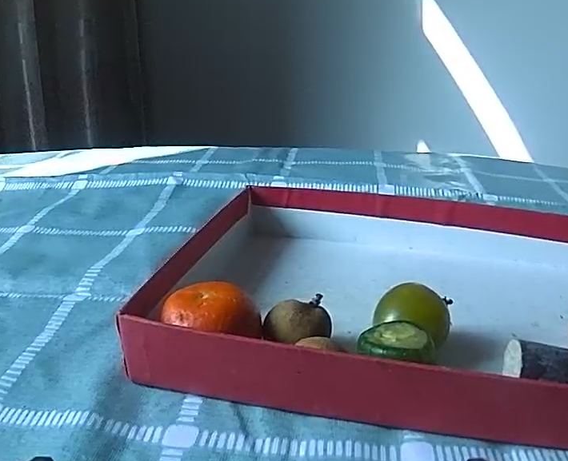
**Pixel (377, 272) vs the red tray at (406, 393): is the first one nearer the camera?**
nope

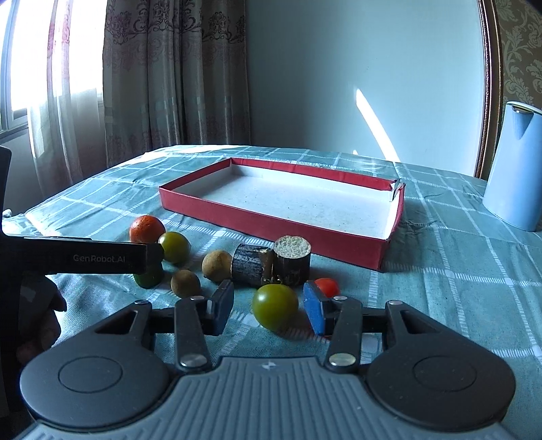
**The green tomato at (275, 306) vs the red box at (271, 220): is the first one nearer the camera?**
yep

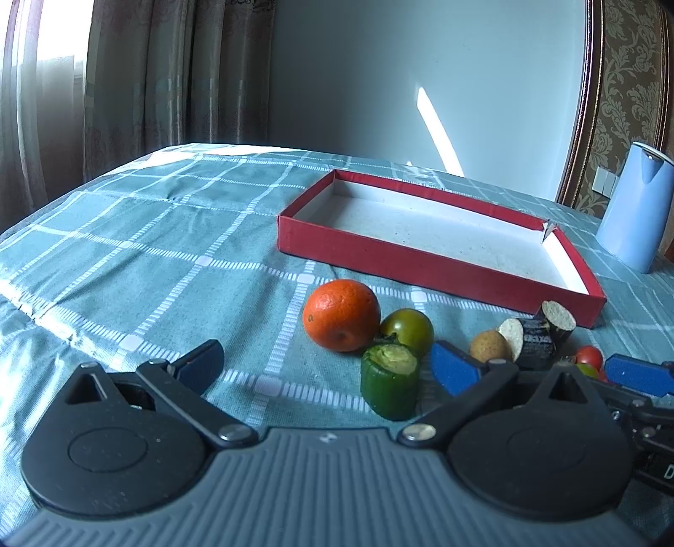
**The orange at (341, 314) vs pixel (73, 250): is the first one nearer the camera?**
yep

